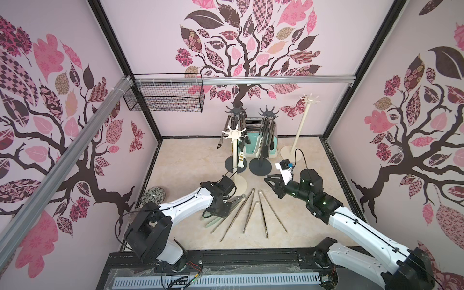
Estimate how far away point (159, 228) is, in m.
0.423
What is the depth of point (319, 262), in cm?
69.3
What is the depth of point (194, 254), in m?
0.763
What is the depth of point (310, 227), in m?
0.856
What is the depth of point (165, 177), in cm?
103.1
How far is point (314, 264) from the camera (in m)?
0.744
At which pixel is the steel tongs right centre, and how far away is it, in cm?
(259, 192), 96.6 cm
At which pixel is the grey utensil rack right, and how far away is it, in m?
(262, 166), 1.071 m
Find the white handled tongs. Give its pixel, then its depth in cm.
(243, 154), 73.6 cm
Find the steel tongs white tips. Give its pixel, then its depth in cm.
(258, 149), 86.1 cm
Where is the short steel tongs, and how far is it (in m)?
(257, 202), 0.925 m
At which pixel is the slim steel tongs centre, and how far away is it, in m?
(249, 207), 0.895 m
